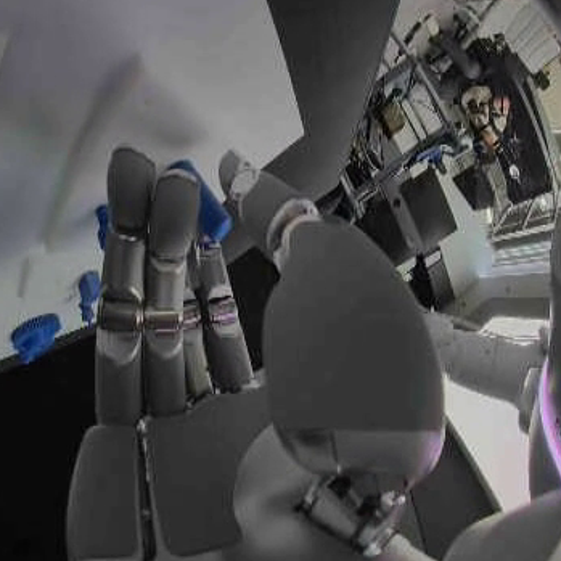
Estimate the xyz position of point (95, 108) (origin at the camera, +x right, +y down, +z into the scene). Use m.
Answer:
(-0.069, -0.052, 0.051)

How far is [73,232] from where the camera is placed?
0.09 meters

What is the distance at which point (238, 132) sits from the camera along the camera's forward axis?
12.9 centimetres

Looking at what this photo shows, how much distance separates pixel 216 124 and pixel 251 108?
0.080 ft

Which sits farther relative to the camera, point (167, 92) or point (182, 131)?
point (182, 131)

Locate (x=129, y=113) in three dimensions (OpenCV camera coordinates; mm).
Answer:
(-62, -56, 64)

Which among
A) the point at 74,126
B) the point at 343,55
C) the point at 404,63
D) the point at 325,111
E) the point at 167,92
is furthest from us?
the point at 404,63

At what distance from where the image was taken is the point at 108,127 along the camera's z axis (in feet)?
0.20

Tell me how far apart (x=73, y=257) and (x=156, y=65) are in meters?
0.13

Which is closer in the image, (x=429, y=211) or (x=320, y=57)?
(x=320, y=57)

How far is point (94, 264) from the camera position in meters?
0.14

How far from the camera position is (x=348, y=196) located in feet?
3.51

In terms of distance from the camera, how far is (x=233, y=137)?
0.13 meters

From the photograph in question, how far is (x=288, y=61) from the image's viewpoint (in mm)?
101

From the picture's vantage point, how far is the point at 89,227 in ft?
0.33

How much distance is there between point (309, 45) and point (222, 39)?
6.0cm

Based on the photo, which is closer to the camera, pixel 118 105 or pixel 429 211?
pixel 118 105

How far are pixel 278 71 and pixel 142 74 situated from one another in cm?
7.6

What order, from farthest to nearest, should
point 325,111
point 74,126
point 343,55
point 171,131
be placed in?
point 325,111 > point 343,55 > point 171,131 > point 74,126

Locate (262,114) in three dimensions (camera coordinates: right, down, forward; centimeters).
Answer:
(-1.0, -8.9, 12.7)

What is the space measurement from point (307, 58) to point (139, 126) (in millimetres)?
104

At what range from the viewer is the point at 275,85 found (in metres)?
0.11

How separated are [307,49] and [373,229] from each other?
119.4 cm
